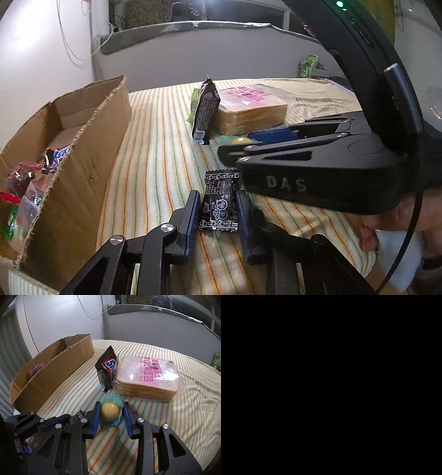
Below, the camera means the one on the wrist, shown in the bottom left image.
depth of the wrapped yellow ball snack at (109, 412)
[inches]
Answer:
About 3.9in
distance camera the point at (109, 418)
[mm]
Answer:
About 99mm
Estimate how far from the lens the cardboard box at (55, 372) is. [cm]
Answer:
About 13.9cm
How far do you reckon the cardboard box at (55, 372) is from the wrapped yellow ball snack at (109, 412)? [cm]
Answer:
About 12.5cm
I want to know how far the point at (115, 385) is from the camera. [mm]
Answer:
About 122mm
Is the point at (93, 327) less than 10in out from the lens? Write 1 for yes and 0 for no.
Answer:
0
